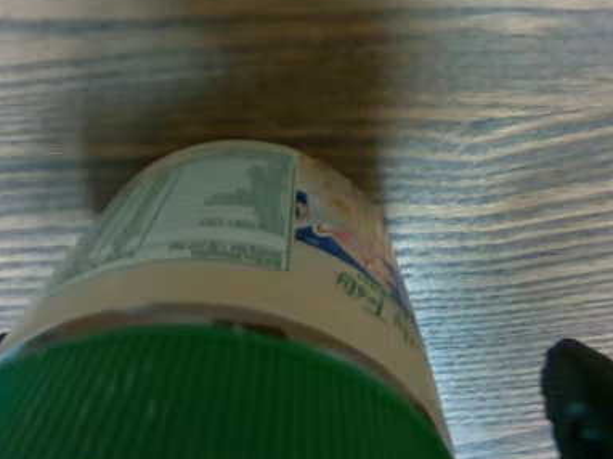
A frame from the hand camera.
### Current distance from fingertips to the green ribbed lid at pixel (169, 394) (inches)?
2 inches

